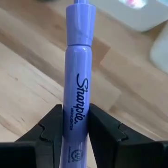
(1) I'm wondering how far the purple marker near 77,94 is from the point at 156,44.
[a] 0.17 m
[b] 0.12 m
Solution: a
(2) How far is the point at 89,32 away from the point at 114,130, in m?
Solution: 0.06 m.
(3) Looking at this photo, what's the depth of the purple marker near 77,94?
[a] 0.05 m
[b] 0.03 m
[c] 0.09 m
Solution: c
